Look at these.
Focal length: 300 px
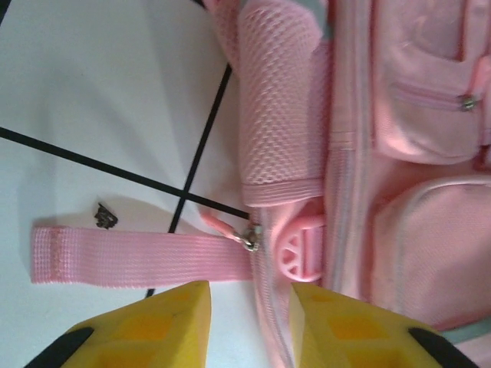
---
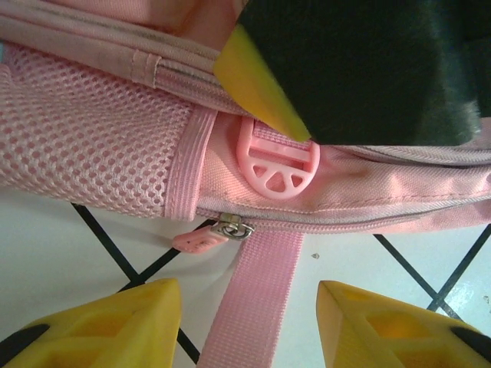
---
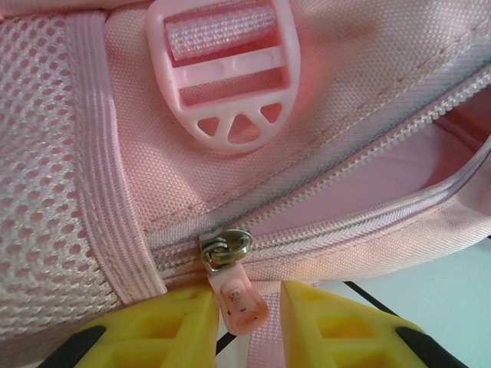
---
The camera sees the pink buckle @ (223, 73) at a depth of 68 mm.
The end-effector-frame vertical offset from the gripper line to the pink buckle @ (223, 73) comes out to 65 mm up.
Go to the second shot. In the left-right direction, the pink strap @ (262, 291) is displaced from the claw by 6 mm to the right.
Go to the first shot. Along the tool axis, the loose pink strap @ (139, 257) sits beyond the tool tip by 51 mm.
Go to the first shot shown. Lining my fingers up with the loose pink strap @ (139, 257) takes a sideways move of 54 mm to the left.
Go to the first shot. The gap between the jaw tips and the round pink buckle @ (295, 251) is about 62 mm.
